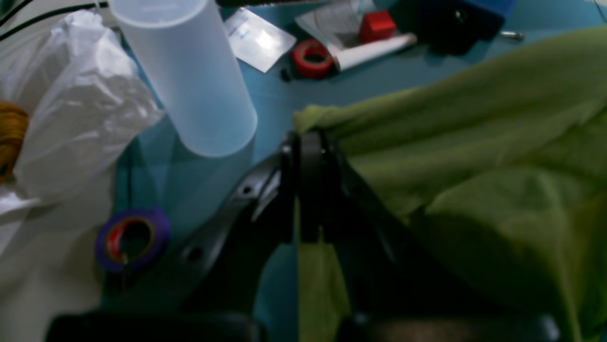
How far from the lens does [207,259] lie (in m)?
0.062

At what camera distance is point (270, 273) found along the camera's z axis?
21.4 centimetres

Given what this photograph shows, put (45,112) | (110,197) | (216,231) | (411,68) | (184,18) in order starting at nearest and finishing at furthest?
(216,231) → (184,18) → (45,112) → (110,197) → (411,68)

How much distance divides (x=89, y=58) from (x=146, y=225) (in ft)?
0.460

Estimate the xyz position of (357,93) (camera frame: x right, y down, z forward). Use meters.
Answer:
(0.056, -0.091, 0.294)

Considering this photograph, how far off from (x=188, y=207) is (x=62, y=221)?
11.1 centimetres

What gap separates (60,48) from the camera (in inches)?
9.18

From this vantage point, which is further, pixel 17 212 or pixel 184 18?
pixel 17 212

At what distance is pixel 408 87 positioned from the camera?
300mm

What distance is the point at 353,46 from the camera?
32.2 centimetres

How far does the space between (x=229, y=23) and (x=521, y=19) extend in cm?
41.3

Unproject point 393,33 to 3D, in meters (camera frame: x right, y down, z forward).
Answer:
(0.110, -0.182, 0.333)

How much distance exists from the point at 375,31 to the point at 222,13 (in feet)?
0.691

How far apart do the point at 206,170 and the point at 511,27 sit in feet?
1.465

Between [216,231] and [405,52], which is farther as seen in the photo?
[405,52]

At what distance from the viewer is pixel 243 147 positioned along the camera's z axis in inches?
10.21

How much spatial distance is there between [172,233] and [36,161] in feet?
0.373

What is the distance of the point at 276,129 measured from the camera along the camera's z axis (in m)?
0.272

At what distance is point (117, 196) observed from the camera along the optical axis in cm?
23.7

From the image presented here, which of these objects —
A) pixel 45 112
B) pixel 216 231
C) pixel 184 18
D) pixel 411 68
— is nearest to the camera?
pixel 216 231

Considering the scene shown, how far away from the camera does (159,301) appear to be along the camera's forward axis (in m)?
0.053

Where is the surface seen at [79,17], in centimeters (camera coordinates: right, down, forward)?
(-23.0, -15.6, 25.3)

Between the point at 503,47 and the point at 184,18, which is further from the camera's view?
the point at 503,47
